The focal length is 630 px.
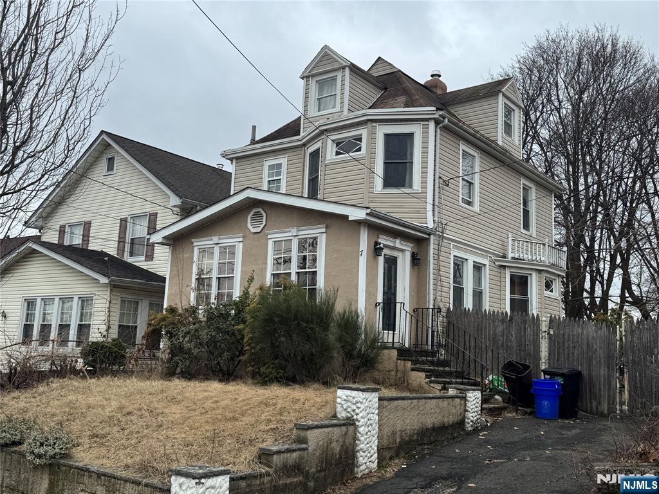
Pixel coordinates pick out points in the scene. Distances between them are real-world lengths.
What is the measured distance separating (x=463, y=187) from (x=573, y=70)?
45.1ft

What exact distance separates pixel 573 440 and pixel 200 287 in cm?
925

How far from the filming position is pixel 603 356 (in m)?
12.1

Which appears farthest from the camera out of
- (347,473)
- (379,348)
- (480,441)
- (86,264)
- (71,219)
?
(71,219)

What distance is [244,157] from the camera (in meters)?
20.1

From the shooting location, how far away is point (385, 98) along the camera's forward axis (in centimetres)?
1753

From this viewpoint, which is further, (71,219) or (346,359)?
(71,219)

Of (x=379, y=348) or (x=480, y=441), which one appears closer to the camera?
(x=480, y=441)

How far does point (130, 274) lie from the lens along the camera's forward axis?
63.5 feet

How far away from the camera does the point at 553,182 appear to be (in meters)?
20.1

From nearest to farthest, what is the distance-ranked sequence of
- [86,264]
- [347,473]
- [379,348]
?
[347,473], [379,348], [86,264]

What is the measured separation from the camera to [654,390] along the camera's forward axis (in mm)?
11438

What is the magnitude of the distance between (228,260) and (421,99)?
21.0ft

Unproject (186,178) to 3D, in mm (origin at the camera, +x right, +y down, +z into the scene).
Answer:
(-5263, -2531, 23297)

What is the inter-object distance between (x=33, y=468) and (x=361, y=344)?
5575 mm

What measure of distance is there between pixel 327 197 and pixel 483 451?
8.53m

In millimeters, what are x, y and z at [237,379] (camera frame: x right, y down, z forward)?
(-1737, 2505, 11953)

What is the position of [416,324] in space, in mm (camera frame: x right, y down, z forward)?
(1932, 1731, 14086)

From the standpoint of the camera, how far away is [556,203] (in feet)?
83.4

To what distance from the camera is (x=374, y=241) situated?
13.1 m

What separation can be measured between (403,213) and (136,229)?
430 inches

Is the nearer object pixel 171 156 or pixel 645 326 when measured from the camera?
pixel 645 326

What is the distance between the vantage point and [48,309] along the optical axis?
2031cm
